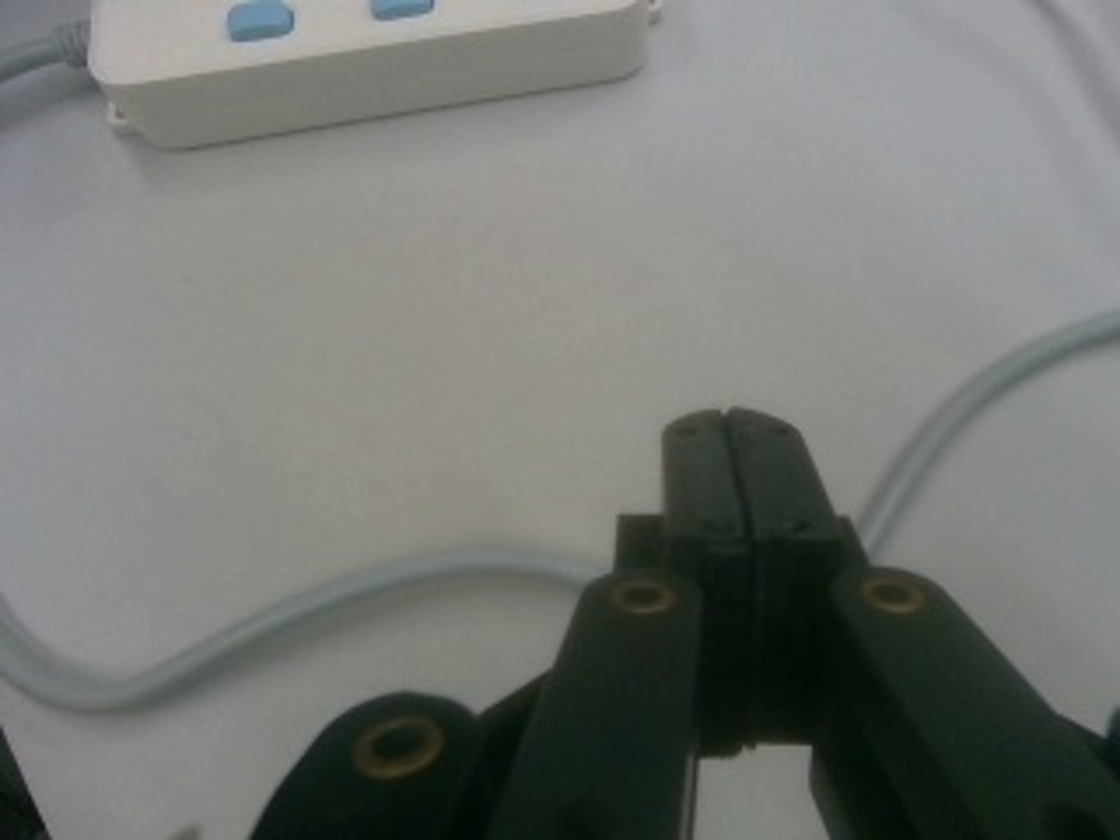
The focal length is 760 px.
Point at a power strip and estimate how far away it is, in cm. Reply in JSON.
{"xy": [222, 71], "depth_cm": 21.9}
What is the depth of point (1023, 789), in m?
0.05
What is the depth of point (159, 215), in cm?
23.3
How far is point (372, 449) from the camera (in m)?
0.21
